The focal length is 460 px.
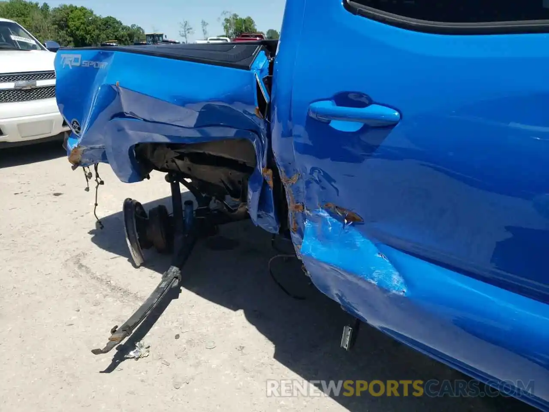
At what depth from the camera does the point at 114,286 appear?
9.71 ft

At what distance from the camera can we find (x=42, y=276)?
3100 mm

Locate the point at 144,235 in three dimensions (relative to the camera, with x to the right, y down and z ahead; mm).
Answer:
(-903, 204, 3182)

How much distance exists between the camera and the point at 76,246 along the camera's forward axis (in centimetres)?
351

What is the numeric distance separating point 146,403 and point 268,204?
1056mm

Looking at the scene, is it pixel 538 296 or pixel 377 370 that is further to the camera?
pixel 377 370

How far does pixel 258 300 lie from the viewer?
2.79 meters

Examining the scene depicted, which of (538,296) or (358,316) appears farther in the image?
(358,316)

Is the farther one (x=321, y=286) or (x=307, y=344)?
(x=307, y=344)

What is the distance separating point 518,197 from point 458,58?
419mm

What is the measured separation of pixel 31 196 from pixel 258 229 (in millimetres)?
2475

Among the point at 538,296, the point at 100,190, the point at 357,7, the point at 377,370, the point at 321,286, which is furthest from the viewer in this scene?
the point at 100,190

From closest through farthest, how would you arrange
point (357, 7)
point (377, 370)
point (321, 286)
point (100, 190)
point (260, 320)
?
point (357, 7), point (321, 286), point (377, 370), point (260, 320), point (100, 190)

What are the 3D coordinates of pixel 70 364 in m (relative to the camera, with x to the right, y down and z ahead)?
(-1.03, 0.79, 2.30)

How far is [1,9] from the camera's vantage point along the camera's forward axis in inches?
1825

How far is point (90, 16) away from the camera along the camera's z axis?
4422 centimetres

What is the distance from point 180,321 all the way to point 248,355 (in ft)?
1.62

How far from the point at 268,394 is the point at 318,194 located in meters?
1.00

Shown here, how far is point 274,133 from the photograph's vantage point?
1.73 metres

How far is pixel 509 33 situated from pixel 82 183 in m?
4.56

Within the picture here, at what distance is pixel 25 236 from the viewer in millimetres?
3676

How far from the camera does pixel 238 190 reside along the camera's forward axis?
2.81 meters

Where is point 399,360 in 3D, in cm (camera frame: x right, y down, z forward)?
(62, 76, 226)
